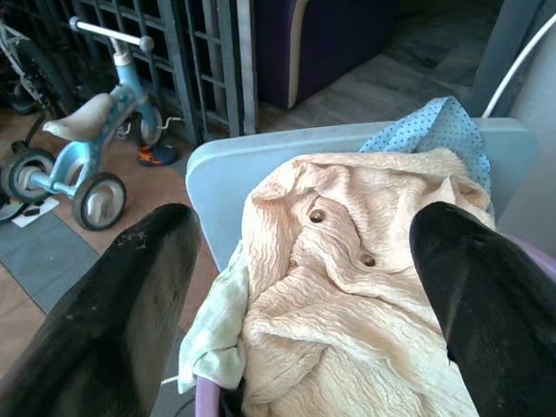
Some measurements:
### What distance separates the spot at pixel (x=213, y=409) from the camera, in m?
around 0.251m

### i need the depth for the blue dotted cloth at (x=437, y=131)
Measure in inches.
around 14.6in

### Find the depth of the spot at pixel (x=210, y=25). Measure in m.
around 1.075m

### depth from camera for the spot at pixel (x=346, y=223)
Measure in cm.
around 34.3cm

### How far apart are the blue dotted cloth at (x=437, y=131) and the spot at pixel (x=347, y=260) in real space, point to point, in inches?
around 6.4in

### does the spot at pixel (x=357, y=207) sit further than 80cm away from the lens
no

